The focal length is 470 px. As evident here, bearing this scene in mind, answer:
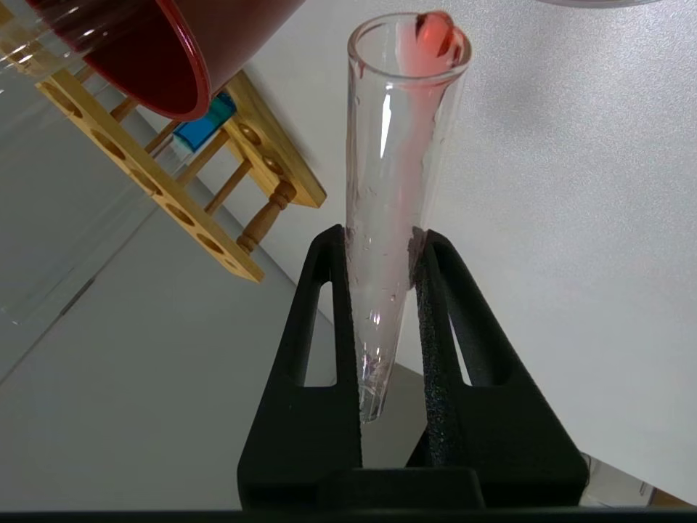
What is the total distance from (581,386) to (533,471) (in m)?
0.36

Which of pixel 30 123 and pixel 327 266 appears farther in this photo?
pixel 30 123

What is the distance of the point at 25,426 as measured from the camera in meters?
0.46

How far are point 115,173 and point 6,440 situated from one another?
283 millimetres

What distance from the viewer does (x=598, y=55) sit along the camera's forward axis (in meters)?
0.15

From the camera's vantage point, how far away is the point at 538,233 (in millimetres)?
250

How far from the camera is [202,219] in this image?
0.29m

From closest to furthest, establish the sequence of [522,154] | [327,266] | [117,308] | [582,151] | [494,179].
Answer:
[327,266], [582,151], [522,154], [494,179], [117,308]

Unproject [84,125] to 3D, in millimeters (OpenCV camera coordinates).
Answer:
(-141, -73, 247)

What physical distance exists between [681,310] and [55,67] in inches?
11.45

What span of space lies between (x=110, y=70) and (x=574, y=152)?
7.10 inches

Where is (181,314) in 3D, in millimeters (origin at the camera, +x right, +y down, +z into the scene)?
(-199, 63, 559)

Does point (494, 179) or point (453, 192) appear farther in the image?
point (453, 192)

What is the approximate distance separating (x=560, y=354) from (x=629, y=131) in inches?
8.93

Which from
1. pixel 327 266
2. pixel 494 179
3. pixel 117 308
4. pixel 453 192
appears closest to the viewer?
pixel 327 266

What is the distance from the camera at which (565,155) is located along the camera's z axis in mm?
196

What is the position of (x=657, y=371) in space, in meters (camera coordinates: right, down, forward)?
(0.193, 0.069, 0.293)

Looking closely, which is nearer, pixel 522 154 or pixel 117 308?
pixel 522 154

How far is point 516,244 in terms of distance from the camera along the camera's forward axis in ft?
0.88

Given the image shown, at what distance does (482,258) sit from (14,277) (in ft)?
1.36

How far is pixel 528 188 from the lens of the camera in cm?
22.6

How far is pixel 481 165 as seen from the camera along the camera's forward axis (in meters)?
0.23

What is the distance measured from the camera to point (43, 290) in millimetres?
447
